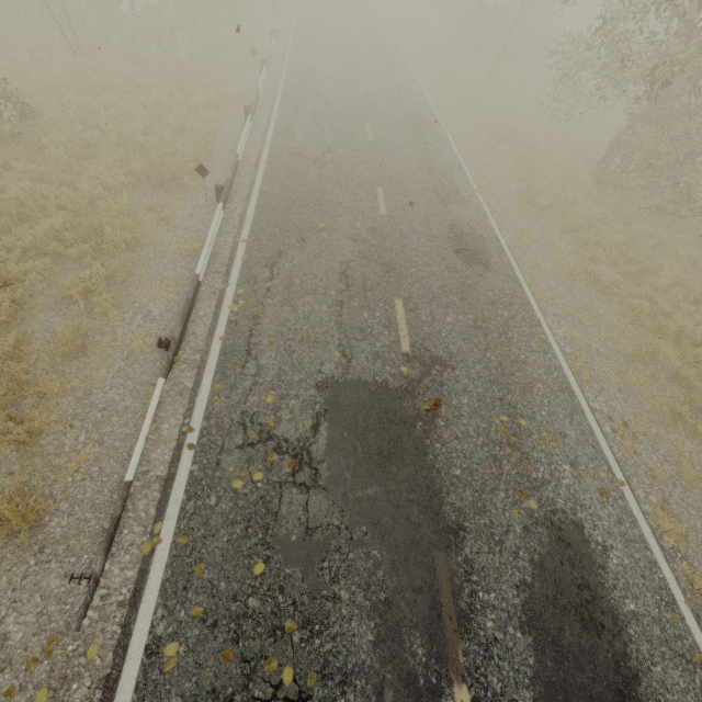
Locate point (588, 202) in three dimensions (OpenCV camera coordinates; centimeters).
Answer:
(910, -569, 1345)

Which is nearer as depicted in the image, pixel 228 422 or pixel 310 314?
pixel 228 422

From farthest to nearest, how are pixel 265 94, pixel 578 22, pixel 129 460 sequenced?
1. pixel 578 22
2. pixel 265 94
3. pixel 129 460

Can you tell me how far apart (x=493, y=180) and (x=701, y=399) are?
975cm

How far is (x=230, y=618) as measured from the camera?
4121mm

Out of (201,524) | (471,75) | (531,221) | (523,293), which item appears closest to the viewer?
(201,524)

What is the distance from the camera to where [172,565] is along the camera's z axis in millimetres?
4379

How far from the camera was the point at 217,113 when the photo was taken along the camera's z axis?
42.9 ft

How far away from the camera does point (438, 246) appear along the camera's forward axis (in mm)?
9516

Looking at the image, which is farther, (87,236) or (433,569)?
(87,236)

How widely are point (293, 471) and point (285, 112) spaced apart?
14035 mm

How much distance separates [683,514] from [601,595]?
8.71 feet

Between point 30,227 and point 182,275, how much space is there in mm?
3946

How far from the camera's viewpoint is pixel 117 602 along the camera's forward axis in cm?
418

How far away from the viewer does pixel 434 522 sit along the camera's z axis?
16.7 ft

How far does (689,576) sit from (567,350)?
4.44 metres

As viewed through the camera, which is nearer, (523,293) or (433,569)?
(433,569)

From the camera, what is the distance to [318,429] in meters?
5.71

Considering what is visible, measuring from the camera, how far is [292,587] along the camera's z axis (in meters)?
4.37

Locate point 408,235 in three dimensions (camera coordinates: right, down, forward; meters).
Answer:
(1.57, -3.16, 9.59)

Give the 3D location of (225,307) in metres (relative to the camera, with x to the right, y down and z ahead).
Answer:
(-2.55, -0.88, 7.11)

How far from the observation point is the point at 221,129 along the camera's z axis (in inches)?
484

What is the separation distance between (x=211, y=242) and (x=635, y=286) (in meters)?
11.7
